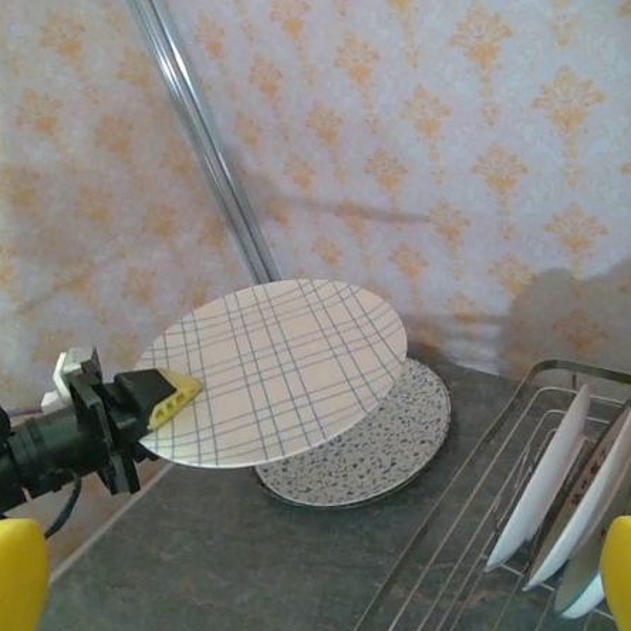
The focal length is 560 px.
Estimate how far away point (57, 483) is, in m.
0.403
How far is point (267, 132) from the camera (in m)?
0.734
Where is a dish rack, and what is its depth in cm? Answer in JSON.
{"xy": [445, 618], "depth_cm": 50.1}
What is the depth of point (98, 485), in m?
0.797
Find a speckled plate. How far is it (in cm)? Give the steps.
Pixel: (384, 451)
Opposite edges: (293, 502), (447, 392)
Span in pixels = sqrt((447 - 293)^2 + (502 - 392)^2) = 189 px
Actual span: about 22.9 cm
Depth = focal length * actual span / span in pixels = 560 * 22.9 / 189 = 67.9 cm
